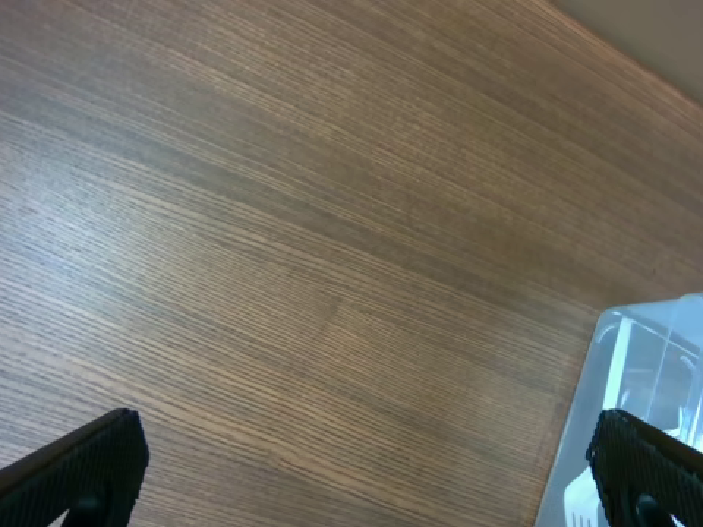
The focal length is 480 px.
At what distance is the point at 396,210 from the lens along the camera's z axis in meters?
0.301

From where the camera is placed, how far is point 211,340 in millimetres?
263

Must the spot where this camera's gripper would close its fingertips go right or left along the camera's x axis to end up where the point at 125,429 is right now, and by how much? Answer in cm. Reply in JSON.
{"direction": "left", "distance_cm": 4.5}

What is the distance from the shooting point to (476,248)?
0.312m

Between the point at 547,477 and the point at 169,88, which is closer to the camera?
the point at 169,88

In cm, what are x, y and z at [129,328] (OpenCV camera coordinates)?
(-11.6, 3.4, 25.4)

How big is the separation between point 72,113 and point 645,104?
0.403 metres

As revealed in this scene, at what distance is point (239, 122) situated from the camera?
0.284 metres

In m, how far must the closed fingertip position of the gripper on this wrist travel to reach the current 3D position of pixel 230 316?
0.186

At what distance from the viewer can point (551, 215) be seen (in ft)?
1.085

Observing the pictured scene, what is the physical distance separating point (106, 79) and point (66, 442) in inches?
9.79

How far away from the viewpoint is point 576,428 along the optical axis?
1.019 ft

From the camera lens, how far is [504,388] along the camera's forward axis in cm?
30.3

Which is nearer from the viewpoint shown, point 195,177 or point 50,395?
point 50,395

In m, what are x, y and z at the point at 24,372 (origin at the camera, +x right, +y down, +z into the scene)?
(-0.161, 0.054, 0.239)

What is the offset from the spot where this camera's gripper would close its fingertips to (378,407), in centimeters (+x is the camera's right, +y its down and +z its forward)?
(1.3, 5.1, 18.5)

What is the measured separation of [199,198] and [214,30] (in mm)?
105

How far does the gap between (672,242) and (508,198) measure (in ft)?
0.484

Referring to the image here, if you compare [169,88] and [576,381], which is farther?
[576,381]

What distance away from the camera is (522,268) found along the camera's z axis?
0.318 meters

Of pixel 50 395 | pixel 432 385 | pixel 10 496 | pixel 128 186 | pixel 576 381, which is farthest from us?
pixel 576 381

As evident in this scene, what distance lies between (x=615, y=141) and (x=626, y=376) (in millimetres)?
177

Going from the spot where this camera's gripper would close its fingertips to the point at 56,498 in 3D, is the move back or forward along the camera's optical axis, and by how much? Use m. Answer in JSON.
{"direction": "back", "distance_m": 0.023}

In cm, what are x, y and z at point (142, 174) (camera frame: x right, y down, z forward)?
(-11.5, -4.9, 26.7)

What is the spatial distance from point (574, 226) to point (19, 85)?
351mm

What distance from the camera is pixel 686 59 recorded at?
1.193ft

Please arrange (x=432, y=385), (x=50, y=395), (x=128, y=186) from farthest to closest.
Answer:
(x=432, y=385)
(x=128, y=186)
(x=50, y=395)
